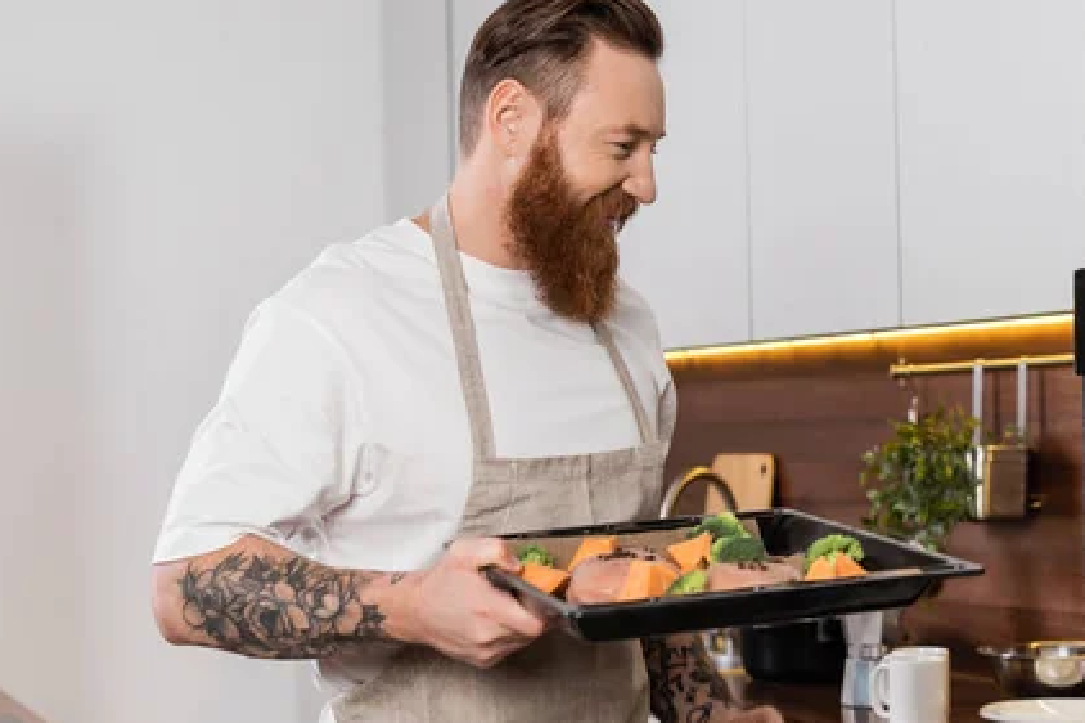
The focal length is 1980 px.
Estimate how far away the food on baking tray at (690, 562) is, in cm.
169.0
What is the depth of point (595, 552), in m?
1.736
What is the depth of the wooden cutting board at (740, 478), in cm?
399.4
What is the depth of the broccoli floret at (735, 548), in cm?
175.5
